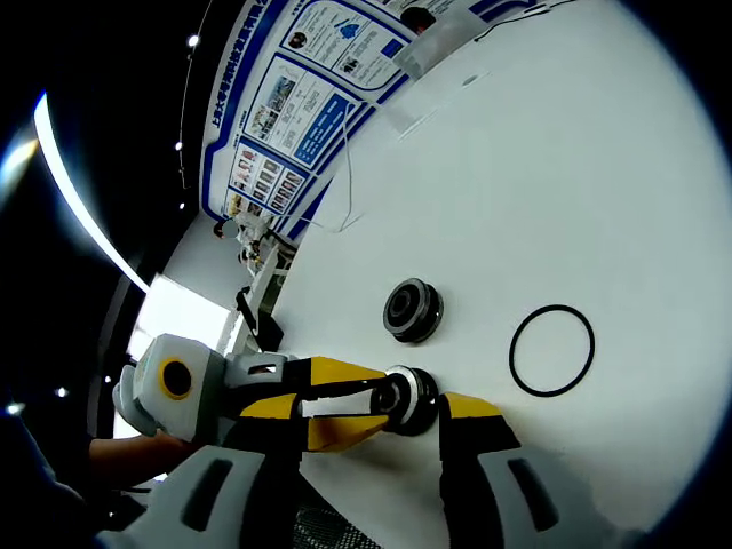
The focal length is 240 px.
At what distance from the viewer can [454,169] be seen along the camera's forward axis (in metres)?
0.223

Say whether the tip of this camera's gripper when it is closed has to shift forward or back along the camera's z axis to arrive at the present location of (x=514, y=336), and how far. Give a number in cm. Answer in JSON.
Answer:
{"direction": "back", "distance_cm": 1.9}

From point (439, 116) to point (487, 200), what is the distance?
28.5 centimetres

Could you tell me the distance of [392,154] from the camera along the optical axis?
432mm

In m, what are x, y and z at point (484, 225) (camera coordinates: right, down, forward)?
(0.082, -0.041, 0.158)

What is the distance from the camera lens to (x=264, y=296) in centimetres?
208.9

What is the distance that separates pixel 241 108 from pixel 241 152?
0.691 m

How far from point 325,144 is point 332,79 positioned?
2.654 ft

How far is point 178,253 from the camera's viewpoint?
11.060 feet

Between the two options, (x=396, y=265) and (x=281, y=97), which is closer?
(x=396, y=265)

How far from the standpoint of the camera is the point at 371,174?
48.5 centimetres

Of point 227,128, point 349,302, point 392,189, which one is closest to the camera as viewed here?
point 349,302

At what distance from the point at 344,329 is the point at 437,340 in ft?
0.433

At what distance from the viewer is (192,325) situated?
10.796 feet

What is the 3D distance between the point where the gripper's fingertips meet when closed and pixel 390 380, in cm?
1.3

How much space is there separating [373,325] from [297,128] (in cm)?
271.1

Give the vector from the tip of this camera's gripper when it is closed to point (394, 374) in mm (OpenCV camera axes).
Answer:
(10, -7, 11)

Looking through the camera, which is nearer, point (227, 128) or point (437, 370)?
point (437, 370)

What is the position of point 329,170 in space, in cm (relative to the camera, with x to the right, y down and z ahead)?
(-49.3, -135.4, 267.0)

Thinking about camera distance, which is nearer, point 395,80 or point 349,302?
point 349,302

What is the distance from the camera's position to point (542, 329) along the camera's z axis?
94 millimetres

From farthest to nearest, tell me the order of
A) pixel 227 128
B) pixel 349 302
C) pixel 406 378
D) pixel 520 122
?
pixel 227 128 > pixel 349 302 > pixel 520 122 > pixel 406 378

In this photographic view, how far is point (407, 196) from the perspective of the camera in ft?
0.943

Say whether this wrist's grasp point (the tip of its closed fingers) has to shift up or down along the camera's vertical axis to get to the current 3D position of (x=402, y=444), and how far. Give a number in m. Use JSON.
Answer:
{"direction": "down", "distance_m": 0.039}

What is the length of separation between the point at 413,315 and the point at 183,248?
189.49 inches

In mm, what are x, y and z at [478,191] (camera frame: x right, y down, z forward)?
(90, -77, 178)

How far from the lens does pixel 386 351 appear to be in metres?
0.186
